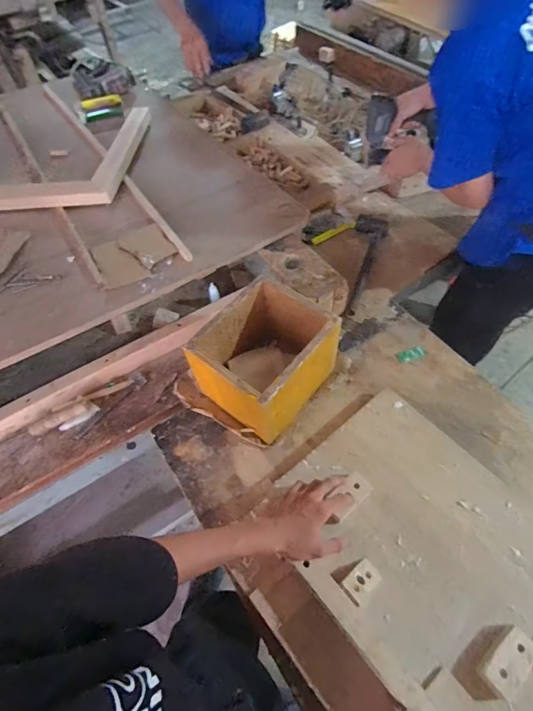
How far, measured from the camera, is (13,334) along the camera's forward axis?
0.75 m

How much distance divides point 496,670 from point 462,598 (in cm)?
8.5

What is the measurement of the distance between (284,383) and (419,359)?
0.37 meters

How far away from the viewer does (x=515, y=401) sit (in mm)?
1703

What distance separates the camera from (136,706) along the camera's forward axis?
240 millimetres

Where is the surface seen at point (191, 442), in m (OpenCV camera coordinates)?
(-0.141, 0.165, 0.739)

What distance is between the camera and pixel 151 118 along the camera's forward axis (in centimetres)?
126.3

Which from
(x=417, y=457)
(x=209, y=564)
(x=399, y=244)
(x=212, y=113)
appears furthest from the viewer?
(x=212, y=113)

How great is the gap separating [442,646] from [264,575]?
0.836 feet

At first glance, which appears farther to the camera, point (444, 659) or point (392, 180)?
point (392, 180)

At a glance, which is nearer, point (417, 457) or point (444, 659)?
point (444, 659)

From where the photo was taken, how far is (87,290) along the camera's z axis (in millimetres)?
801

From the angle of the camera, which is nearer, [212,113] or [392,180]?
[392,180]

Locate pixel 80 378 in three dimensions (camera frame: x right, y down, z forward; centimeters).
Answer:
(-37.4, 4.6, 78.7)

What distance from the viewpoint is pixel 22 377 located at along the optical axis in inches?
34.45

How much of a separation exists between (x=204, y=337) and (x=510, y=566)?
57.9 centimetres

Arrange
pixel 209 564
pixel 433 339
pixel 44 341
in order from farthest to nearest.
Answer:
pixel 433 339
pixel 44 341
pixel 209 564

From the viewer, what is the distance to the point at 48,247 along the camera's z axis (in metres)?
0.88

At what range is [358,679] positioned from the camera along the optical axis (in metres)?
0.52

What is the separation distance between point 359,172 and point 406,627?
1075mm

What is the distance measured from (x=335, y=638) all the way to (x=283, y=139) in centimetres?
132.8

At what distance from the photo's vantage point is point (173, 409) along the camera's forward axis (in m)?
0.79

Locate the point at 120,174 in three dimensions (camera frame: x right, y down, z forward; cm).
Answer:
(-39.1, -48.4, 104.4)
